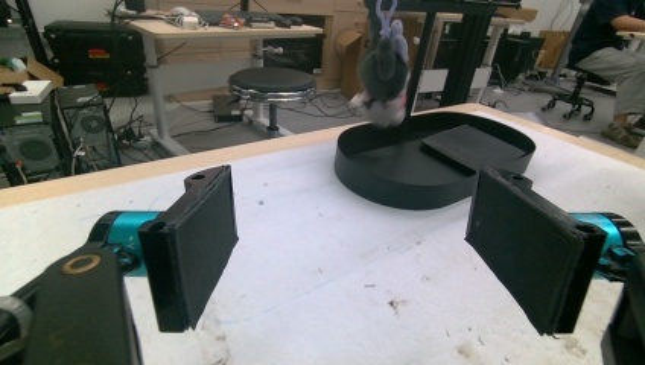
Depth of the point at x=38, y=99 from the viewer?
47.1 inches.
Is the gap between the camera and the point at x=484, y=329 smaller than 7 inches?
No.
depth from camera for the point at x=25, y=142
42.9 inches.
What's the spatial distance between the point at x=552, y=14 and the point at x=545, y=81?
28.8 inches.
Can you see whether the point at x=552, y=14 or the point at x=446, y=81 is farther from the camera?
The point at x=552, y=14.
